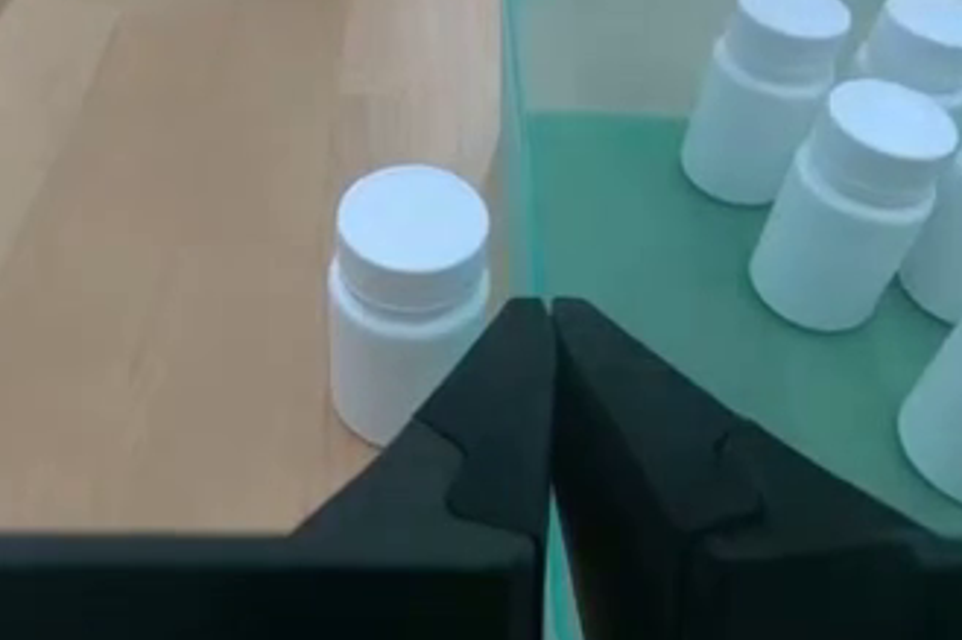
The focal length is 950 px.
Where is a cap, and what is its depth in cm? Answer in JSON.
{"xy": [413, 211], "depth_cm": 22.0}
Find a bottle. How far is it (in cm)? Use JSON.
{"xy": [855, 197], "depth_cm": 25.7}
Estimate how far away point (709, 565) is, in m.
0.058
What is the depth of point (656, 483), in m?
0.067
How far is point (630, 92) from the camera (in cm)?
35.8
